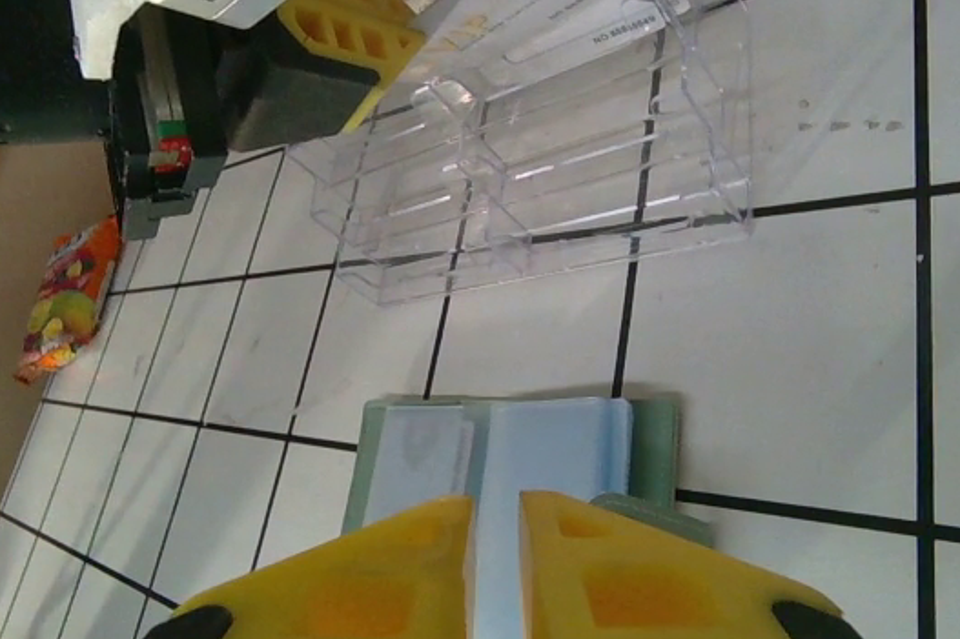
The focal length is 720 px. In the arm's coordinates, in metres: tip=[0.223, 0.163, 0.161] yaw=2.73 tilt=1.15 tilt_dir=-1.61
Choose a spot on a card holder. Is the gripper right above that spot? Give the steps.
Card holder: at (565, 474)
Where the gripper would land: (855, 618)
Offset right in the picture ≈ -0.077 m
Offset up in the picture ≈ 0.051 m
Picture right, in the arm's axes = (cos(yaw), sin(yaw)) = (cos(2.73), sin(2.73)) = (-0.916, 0.400)
Picture up, in the arm's axes = (-sin(yaw), cos(yaw)) = (-0.400, -0.916)
Move = offset right × picture right + offset up × picture up = -0.077 × (-0.916, 0.400) + 0.051 × (-0.400, -0.916) = (0.050, -0.078) m
Goal = tip + move = (0.223, 0.163) + (0.050, -0.078) = (0.273, 0.085) m
Length of the move = √(0.050² + (-0.078)²) = 0.093 m
Lined up (within 0.02 m)? 0.093 ≥ 0.02, so no
